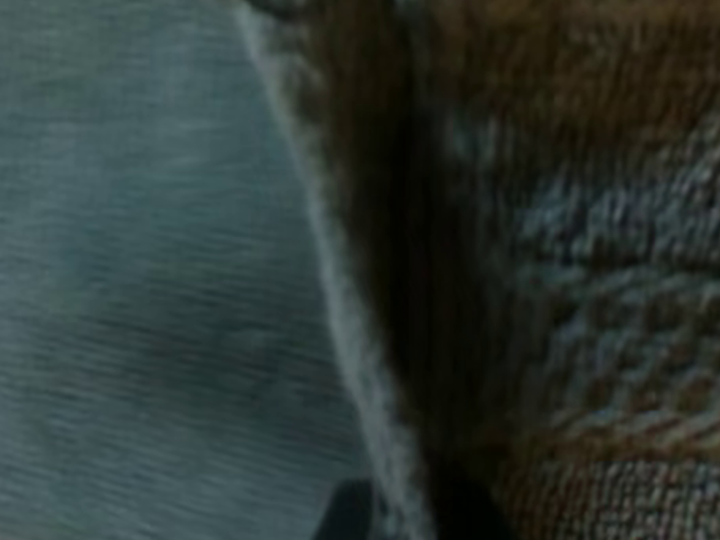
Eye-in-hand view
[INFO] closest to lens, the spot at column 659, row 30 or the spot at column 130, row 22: spot at column 659, row 30
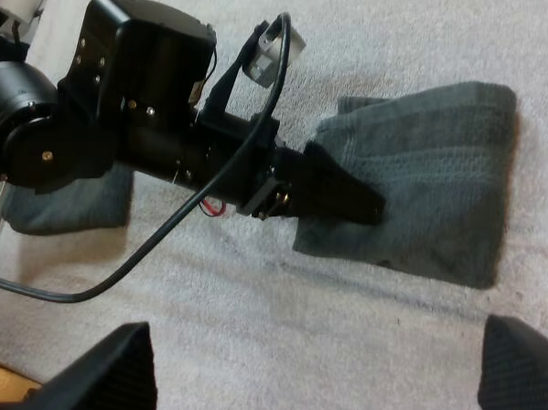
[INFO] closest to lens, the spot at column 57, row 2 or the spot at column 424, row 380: spot at column 424, row 380
